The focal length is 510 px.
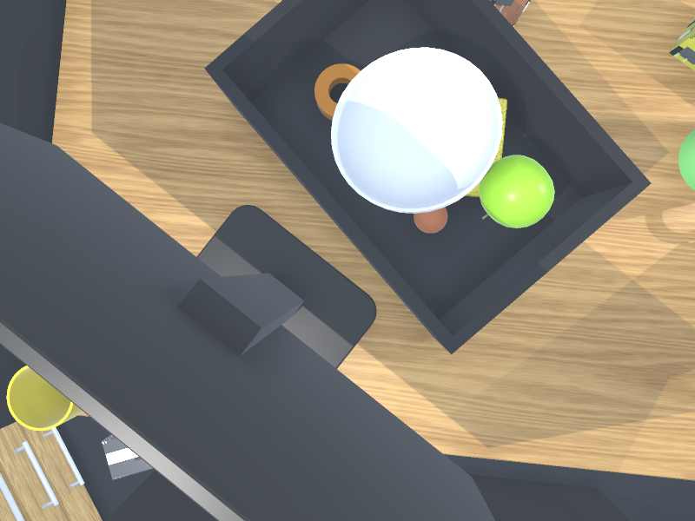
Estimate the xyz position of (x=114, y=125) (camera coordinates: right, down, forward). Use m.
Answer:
(-0.292, -0.169, 0.641)

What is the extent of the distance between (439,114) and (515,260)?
189mm

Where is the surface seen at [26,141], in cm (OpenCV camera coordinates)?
(-30.1, -11.2, 47.9)

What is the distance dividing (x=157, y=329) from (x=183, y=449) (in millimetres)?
108

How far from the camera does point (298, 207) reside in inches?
24.97

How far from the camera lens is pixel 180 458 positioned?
0.199 meters

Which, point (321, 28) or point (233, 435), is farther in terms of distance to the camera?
point (321, 28)

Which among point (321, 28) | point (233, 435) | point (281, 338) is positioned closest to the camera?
point (233, 435)

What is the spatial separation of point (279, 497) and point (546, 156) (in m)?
0.532

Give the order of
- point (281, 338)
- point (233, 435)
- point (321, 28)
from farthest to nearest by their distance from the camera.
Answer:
point (321, 28) > point (281, 338) > point (233, 435)

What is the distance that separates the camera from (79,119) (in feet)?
2.106

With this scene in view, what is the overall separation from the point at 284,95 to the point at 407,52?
0.180 meters

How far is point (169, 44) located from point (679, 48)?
24.30 inches

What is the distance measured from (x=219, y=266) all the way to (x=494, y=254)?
0.337 meters

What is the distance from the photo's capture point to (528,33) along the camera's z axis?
62.9 centimetres

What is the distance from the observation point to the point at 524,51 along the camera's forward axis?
510mm

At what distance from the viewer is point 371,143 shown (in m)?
0.572

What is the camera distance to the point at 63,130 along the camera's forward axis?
642 millimetres

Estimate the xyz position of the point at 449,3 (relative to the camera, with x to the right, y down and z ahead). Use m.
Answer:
(0.110, -0.277, 0.553)

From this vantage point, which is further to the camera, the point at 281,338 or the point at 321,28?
the point at 321,28

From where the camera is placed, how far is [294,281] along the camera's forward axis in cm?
62.3

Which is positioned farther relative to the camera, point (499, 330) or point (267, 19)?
point (499, 330)

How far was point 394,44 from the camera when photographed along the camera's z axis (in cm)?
63.0
